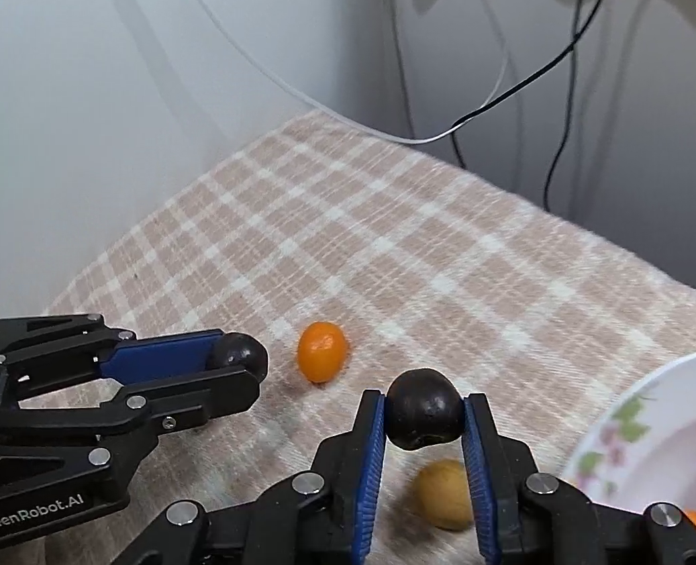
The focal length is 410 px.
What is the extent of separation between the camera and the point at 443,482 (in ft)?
0.43

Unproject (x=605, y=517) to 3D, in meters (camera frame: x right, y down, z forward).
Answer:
(0.050, 0.048, 0.061)

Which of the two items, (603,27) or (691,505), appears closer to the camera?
(691,505)

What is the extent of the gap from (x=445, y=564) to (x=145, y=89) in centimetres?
38.0

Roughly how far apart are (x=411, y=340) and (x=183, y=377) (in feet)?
0.35

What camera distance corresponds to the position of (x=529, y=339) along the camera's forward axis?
17.9 centimetres

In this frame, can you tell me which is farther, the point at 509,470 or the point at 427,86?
the point at 427,86

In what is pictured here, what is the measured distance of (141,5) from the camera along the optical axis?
9.80 inches

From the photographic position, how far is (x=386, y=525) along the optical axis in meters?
0.14

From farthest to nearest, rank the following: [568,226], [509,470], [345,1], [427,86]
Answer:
[427,86] → [345,1] → [568,226] → [509,470]

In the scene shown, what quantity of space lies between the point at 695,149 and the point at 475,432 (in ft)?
1.01

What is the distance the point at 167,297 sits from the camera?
0.27m

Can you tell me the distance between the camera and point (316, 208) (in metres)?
0.28

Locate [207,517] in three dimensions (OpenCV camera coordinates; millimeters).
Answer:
(-31, 47, 72)

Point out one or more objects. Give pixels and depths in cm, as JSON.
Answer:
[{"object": "small oval orange kumquat-like fruit", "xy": [321, 351], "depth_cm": 18.8}, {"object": "small round tan-brown fruit", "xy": [444, 494], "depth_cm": 12.8}]

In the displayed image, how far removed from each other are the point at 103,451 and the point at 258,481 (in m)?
0.09

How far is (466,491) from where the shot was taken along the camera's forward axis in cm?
12.6

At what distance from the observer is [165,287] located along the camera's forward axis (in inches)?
10.78
